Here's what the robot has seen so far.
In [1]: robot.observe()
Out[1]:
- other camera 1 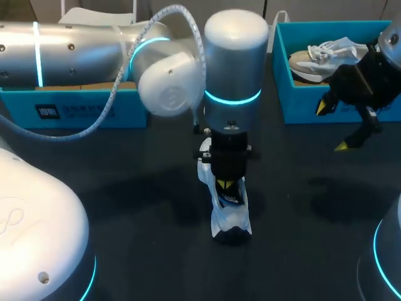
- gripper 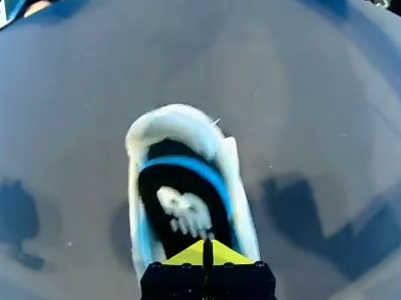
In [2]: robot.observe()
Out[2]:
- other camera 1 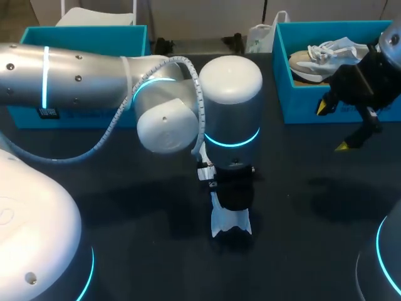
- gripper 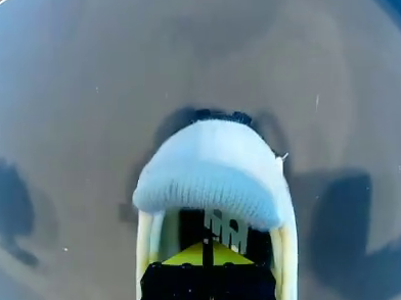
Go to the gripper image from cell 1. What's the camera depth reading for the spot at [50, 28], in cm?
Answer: 25.4
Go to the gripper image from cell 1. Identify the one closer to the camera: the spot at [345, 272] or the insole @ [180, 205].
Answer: insole @ [180, 205]
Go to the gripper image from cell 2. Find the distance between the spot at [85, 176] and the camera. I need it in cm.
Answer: 17.9
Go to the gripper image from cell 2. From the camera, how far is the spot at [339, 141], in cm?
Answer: 15.7
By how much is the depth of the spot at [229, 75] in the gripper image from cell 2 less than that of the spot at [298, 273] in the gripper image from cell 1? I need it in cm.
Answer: 2.9
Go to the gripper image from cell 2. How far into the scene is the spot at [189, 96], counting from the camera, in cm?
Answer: 17.2
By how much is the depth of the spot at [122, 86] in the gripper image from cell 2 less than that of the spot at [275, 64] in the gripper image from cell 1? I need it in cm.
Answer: 5.3
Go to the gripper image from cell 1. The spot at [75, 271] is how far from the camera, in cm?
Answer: 20.5
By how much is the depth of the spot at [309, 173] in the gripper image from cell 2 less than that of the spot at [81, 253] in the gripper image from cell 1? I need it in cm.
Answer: 4.8
